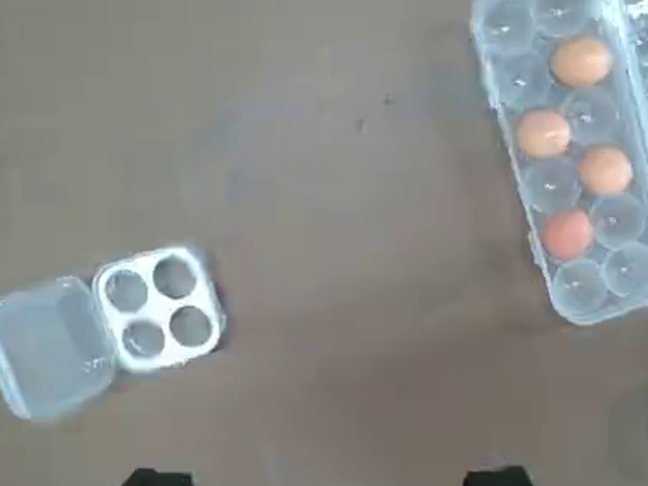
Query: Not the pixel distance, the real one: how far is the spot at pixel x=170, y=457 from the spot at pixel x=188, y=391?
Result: 7.3 cm.
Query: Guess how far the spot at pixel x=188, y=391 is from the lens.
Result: 61.2 cm.
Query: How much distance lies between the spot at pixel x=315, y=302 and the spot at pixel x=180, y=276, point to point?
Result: 12.6 cm.
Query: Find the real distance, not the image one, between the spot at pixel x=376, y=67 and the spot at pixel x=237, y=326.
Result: 27.0 cm.
